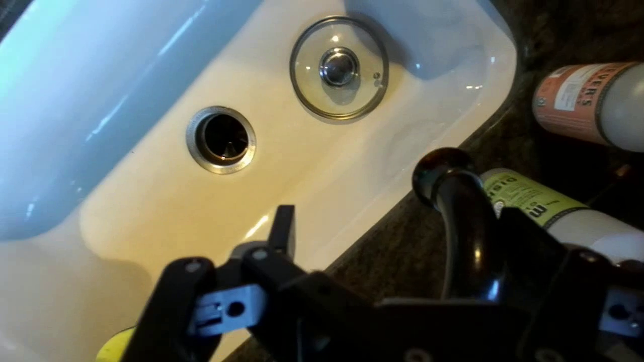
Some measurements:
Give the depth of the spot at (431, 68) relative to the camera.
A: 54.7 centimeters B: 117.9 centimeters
A: 54.7 centimeters

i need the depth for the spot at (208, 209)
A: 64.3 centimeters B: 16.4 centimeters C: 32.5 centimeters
A: 64.3 centimeters

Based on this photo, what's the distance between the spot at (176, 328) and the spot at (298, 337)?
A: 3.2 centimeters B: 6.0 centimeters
A: 3.2 centimeters

